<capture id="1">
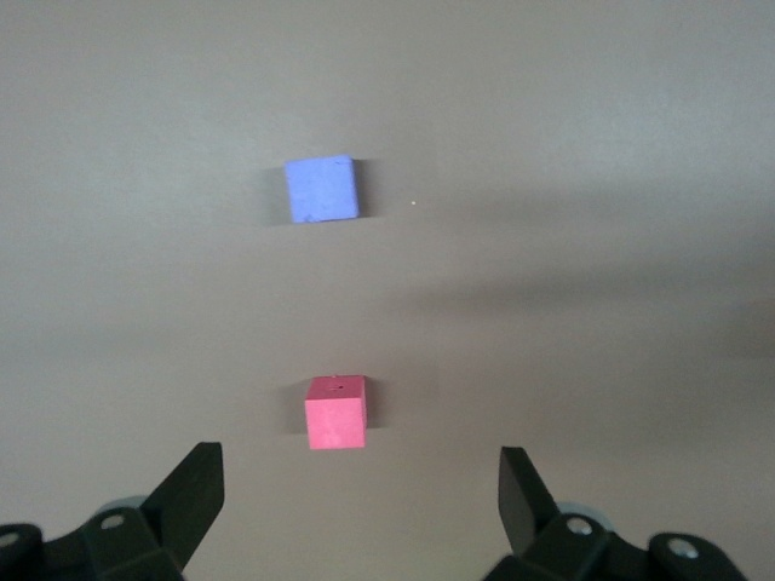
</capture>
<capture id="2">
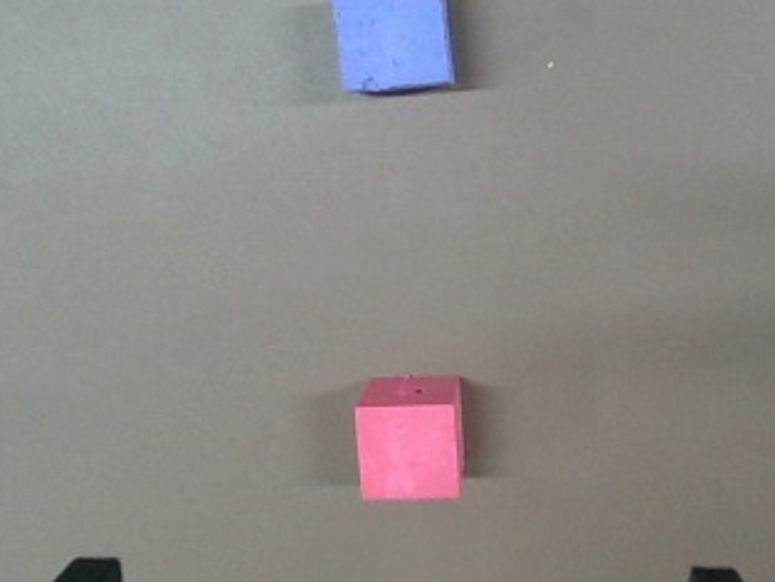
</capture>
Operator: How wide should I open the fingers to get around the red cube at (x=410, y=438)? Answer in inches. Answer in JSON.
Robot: {"result_in": 2.6}
